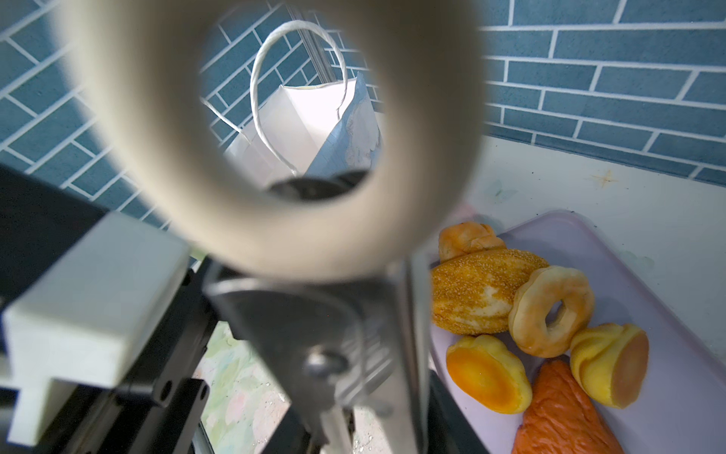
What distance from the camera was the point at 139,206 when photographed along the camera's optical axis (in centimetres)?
56.0

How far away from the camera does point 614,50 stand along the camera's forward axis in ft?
1.076

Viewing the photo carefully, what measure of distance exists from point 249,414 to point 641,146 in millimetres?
715

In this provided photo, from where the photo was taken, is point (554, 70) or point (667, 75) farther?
point (554, 70)

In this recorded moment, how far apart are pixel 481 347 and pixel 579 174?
328 millimetres

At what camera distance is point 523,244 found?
0.389 m

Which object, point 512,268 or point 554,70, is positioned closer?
point 512,268

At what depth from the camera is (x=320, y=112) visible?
1.024 feet

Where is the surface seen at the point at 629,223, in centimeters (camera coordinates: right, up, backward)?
(36.5, 1.9, -35.9)

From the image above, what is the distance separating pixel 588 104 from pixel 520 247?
227mm

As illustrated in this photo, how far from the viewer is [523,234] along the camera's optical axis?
1.297ft

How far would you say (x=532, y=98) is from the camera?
435 mm

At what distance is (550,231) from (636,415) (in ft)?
0.707

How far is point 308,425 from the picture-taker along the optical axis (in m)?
0.065

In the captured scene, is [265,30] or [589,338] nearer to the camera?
[589,338]

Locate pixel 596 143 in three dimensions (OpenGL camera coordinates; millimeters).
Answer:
(372, 146, -419)

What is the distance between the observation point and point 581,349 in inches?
10.47

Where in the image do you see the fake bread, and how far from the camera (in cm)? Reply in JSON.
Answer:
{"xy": [483, 303], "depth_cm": 29.8}
